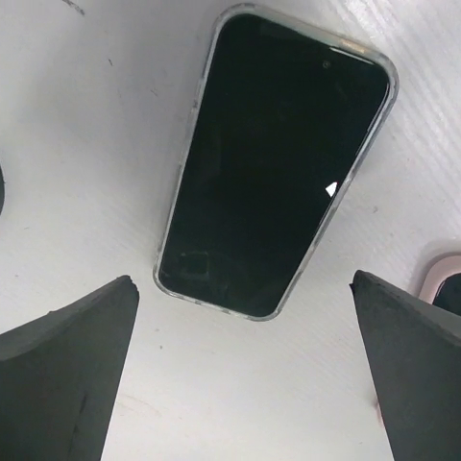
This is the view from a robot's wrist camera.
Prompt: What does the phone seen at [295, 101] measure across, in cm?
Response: approx. 7.1 centimeters

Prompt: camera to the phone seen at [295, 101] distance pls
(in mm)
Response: approx. 151 millimeters

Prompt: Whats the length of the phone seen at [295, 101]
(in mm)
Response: approx. 147 millimeters

